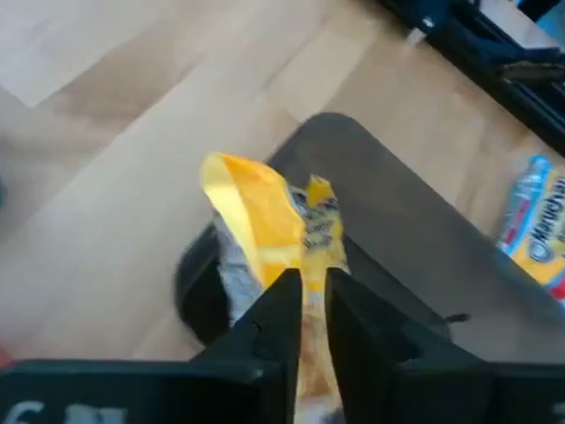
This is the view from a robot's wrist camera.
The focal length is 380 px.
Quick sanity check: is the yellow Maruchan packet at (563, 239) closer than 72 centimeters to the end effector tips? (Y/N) Y
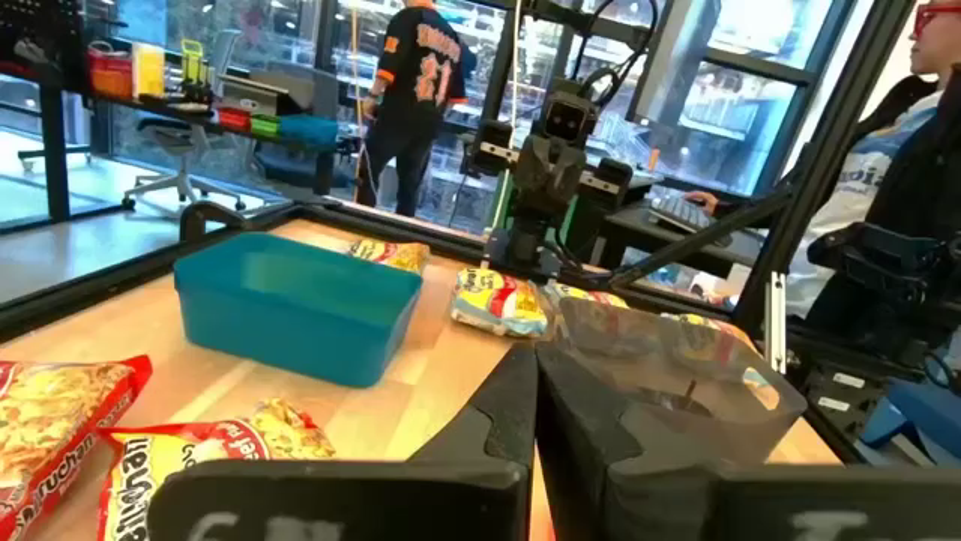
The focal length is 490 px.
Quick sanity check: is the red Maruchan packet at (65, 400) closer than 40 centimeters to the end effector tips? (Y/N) Y
